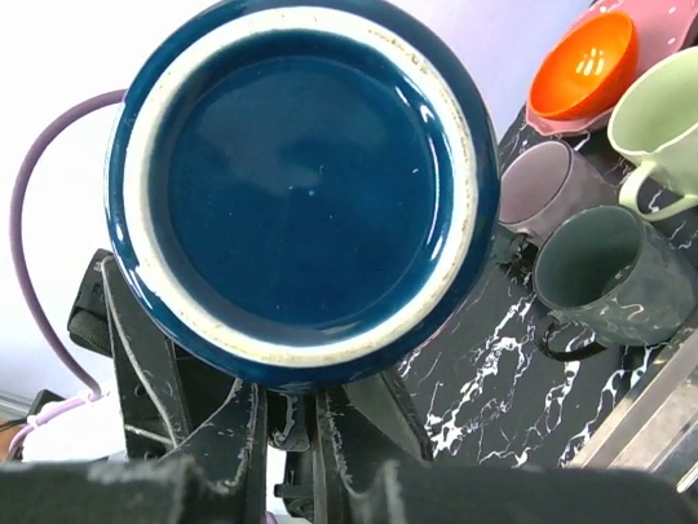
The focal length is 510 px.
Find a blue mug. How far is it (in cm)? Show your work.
Location: (301, 203)
Edge pixels: (107, 190), (498, 190)
Size in pixels = 498 - 107 = 391 px
True size ≈ 7.2 cm
Depth = focal length · true size / size in pixels = 510 · 7.2 / 391 = 9.4 cm
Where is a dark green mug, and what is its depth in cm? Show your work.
Location: (609, 274)
Edge pixels: (599, 207), (627, 346)
Size in pixels = √((627 - 599)² + (346 - 207)²) = 142 px
True size ≈ 11.2 cm
Depth = focal length · true size / size in pixels = 510 · 11.2 / 142 = 40.2 cm
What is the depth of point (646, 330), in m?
0.377
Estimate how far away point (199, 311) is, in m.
0.094
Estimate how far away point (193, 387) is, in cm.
23.5
